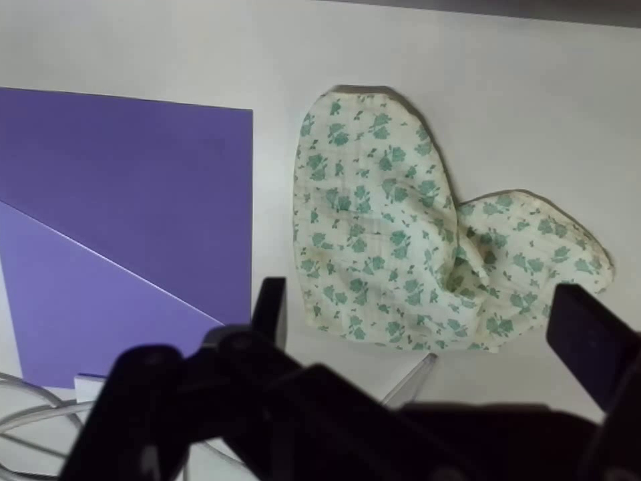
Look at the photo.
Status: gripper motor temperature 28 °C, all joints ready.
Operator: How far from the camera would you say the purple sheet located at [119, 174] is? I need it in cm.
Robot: 46.7cm
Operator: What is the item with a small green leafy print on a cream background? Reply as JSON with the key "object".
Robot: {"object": "oven mitt"}
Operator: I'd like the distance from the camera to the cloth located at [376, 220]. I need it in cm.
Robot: 45.6cm
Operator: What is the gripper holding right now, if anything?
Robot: Nothing, it looks empty.
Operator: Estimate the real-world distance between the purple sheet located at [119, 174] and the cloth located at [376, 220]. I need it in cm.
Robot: 24.6cm
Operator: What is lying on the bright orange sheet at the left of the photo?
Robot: The sheet at the left is purple, not orange.
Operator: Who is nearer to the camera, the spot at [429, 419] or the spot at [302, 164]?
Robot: the spot at [429, 419]
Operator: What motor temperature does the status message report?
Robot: 28 °C
